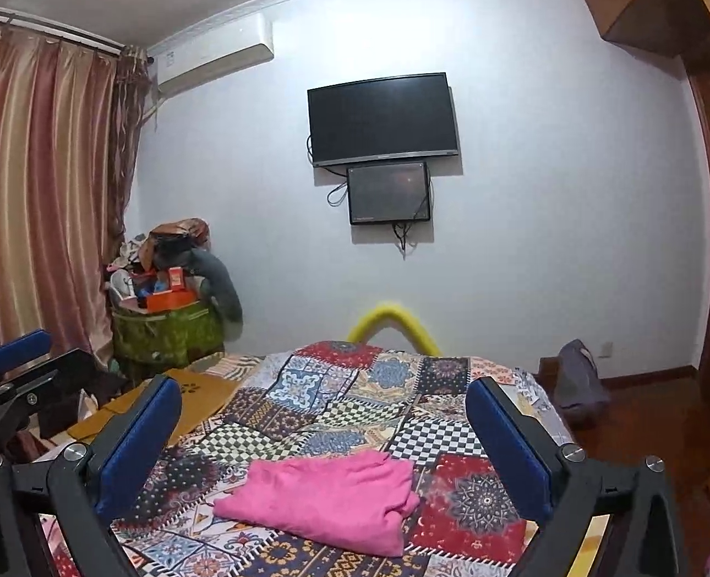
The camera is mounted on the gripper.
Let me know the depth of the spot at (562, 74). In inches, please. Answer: 51.5 in
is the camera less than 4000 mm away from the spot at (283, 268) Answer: yes
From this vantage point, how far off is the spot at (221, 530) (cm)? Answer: 34.6 cm
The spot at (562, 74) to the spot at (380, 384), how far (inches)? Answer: 71.2 in
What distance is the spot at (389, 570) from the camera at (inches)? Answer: 11.4 in
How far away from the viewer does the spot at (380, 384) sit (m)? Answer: 0.916 m
